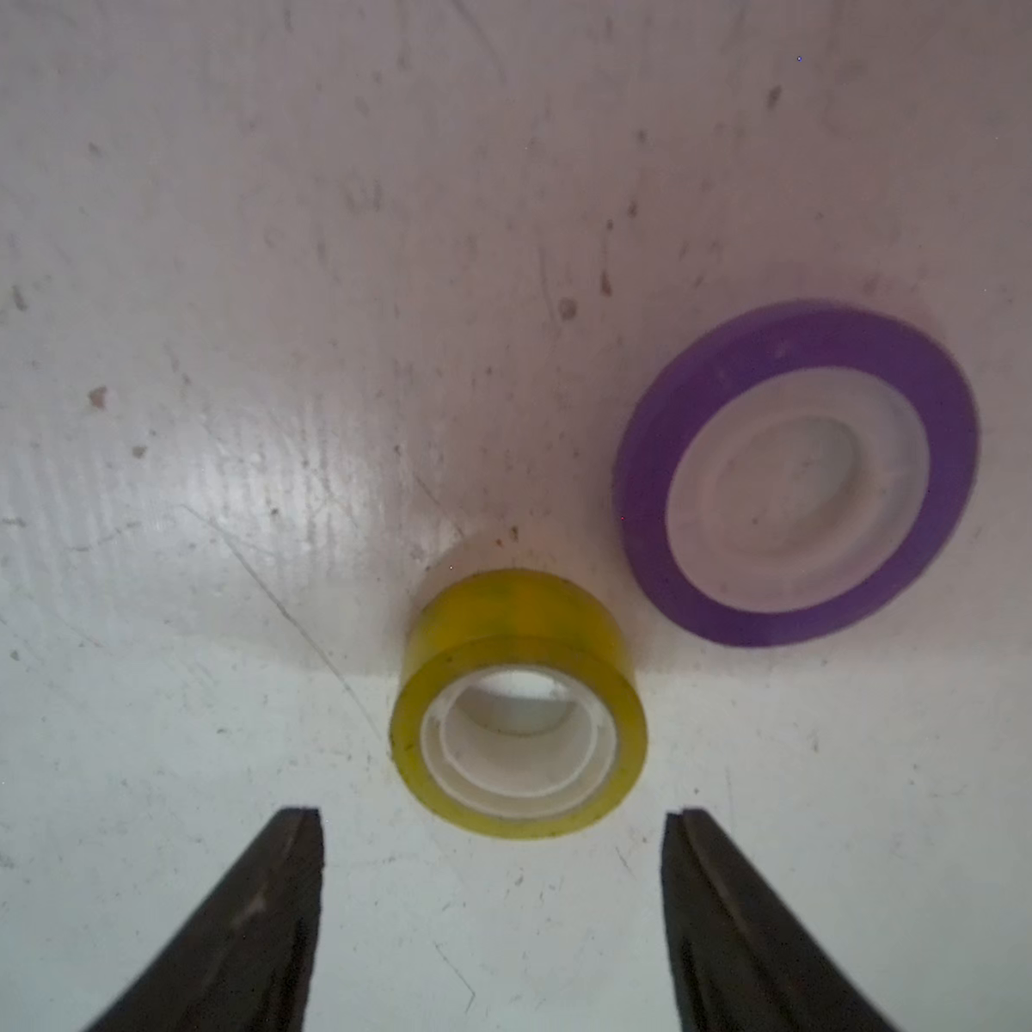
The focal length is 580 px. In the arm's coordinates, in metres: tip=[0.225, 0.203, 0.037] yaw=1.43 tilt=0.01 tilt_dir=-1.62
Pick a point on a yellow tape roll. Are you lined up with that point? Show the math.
Yellow tape roll: pixel (517, 728)
Where the gripper would land: (516, 706)
Gap right in the image ≈ 0.001 m
Gap up in the image ≈ -0.006 m
Image right, in the arm's axes = (cos(yaw), sin(yaw)) = (cos(1.43), sin(1.43)) = (0.140, 0.990)
Image up, in the arm's axes = (-sin(yaw), cos(yaw)) = (-0.990, 0.140)
Move = gap right × image right + gap up × image up = 0.001 × (0.140, 0.990) + (-0.006) × (-0.990, 0.140) = (0.006, 0.000) m
Goal = tip + move = (0.225, 0.203) + (0.006, 0.000) = (0.231, 0.203) m
Distance to move = √(0.006² + 0.000²) = 0.006 m
Lined up (within 0.02 m)? 0.006 < 0.02, so yes
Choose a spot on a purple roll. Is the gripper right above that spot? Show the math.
Purple roll: pixel (798, 453)
Where the gripper would land: (516, 706)
Gap right in the image ≈ 0.047 m
Gap up in the image ≈ 0.053 m
Image right, in the arm's axes = (cos(yaw), sin(yaw)) = (cos(1.43), sin(1.43)) = (0.140, 0.990)
Image up, in the arm's axes = (-sin(yaw), cos(yaw)) = (-0.990, 0.140)
Move = gap right × image right + gap up × image up = 0.047 × (0.140, 0.990) + 0.053 × (-0.990, 0.140) = (-0.046, 0.054) m
Goal = tip + move = (0.225, 0.203) + (-0.046, 0.054) = (0.179, 0.257) m
Distance to move = √((-0.046)² + 0.054²) = 0.071 m
Lined up (within 0.02 m)? 0.071 ≥ 0.02, so no
